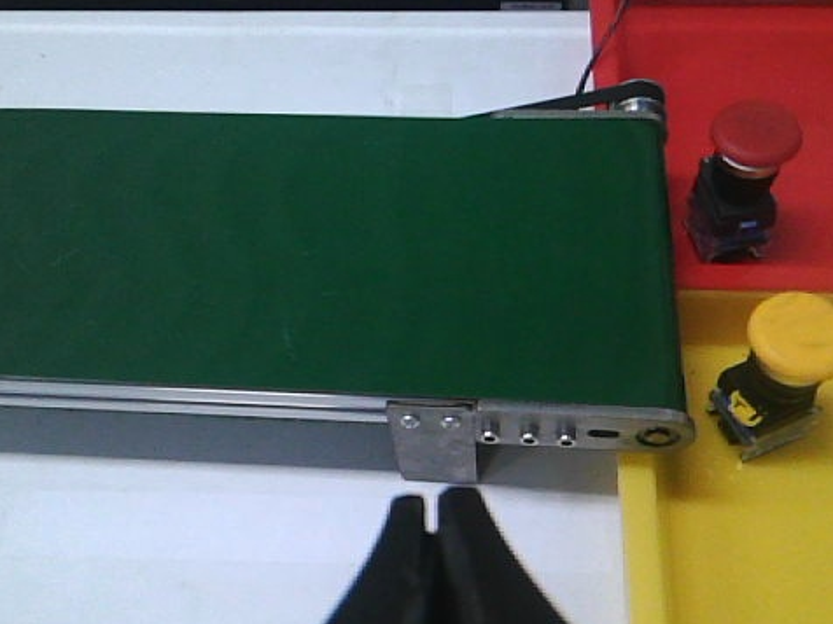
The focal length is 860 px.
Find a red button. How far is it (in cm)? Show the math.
Pixel: (755, 133)
Edge pixels: (711, 134), (800, 134)
Apparent span = 800 - 711 = 89 px
True span ≈ 3.7 cm
Depth = focal length * true span / apparent span = 860 * 3.7 / 89 = 35.8 cm
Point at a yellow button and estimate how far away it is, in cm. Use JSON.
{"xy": [802, 336], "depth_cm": 31.7}
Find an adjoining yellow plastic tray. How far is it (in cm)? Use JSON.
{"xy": [812, 579], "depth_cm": 34.3}
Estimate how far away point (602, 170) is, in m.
0.38
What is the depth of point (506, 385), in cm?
32.3
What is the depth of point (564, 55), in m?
0.53
